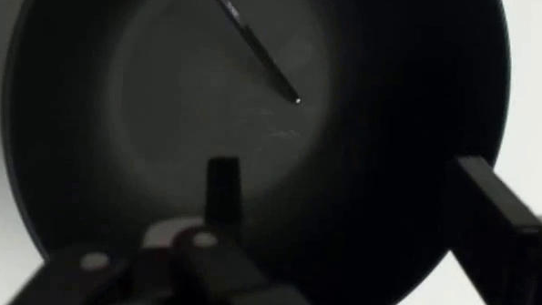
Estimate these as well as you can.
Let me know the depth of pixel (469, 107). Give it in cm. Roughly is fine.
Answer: approx. 26 centimeters
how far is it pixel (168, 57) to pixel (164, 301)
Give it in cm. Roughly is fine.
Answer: approx. 16 centimeters
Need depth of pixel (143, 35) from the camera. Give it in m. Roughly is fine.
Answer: approx. 0.25 meters
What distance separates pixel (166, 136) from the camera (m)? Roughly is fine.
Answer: approx. 0.27 meters
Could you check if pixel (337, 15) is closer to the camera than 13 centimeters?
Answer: nope
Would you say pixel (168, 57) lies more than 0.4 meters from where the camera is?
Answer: nope
